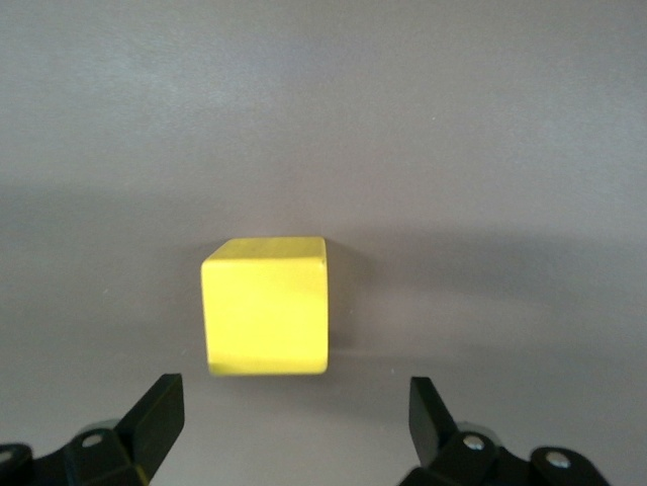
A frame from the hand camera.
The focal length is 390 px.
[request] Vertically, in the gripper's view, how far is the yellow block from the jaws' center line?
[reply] 45 millimeters up
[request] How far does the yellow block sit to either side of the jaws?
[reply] 14 millimeters to the left
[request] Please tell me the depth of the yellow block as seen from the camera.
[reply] 156 millimeters
